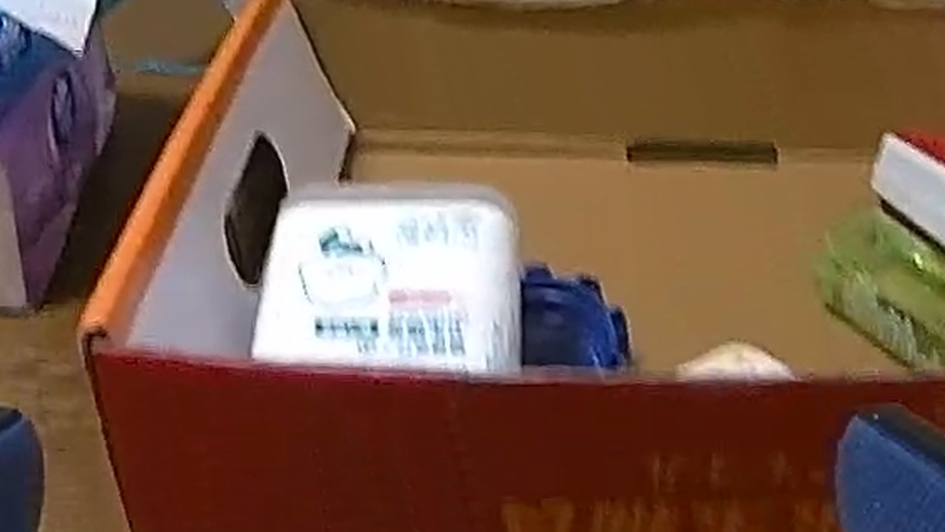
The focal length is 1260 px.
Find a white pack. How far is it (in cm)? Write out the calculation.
Pixel: (390, 275)
Edges: (261, 277), (520, 281)
Span in pixels = √((520 - 261)² + (281 - 277)²) = 259 px
True span ≈ 6.3 cm
Depth = focal length · true span / span in pixels = 1260 · 6.3 / 259 = 30.6 cm
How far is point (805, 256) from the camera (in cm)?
41.3
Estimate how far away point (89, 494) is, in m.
0.308
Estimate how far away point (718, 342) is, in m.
0.373
